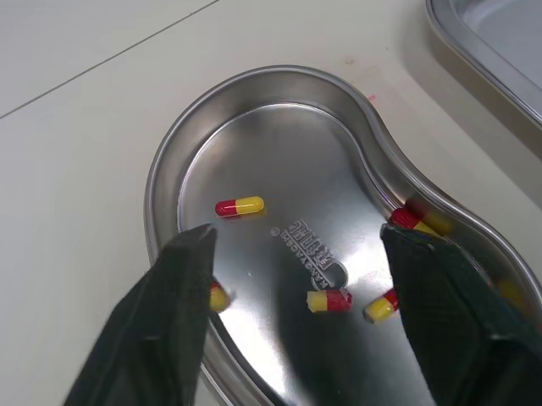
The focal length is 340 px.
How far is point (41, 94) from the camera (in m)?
0.223
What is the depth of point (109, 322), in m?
0.066
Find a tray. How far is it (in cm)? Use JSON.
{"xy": [289, 135], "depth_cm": 16.6}
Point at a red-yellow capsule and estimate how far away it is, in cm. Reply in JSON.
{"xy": [247, 205], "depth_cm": 15.3}
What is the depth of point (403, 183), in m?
0.135
